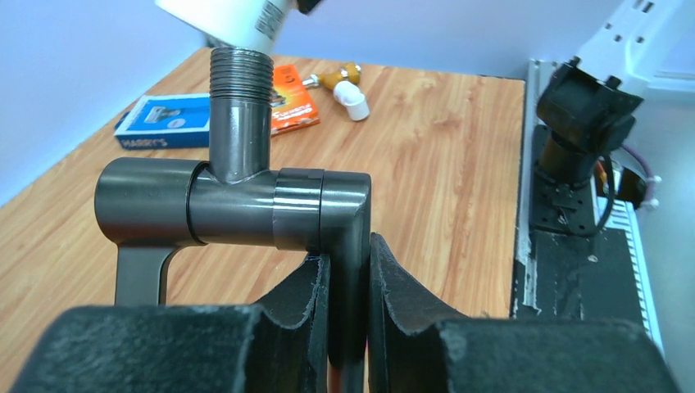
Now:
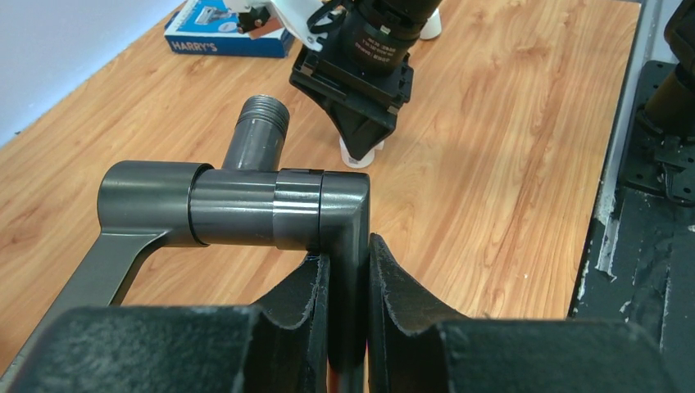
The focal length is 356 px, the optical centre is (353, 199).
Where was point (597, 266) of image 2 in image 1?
[524, 302]
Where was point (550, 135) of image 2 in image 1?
[470, 192]
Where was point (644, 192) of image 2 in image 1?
[551, 233]
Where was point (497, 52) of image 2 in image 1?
[418, 127]
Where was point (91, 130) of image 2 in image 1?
[37, 232]
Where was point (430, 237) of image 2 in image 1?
hidden
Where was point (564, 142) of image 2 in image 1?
[482, 197]
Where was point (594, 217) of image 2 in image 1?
[516, 259]
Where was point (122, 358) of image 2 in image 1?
on the gripper
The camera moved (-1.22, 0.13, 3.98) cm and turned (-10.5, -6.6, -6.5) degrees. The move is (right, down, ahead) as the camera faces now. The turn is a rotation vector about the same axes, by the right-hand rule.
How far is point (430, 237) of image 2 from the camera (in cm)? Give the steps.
In image 1: hidden, so can't triangulate
Estimated depth ≈ 35.1 cm
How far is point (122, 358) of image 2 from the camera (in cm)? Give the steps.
In image 1: it moves with the camera, so can't triangulate
Estimated depth ≈ 3.1 cm
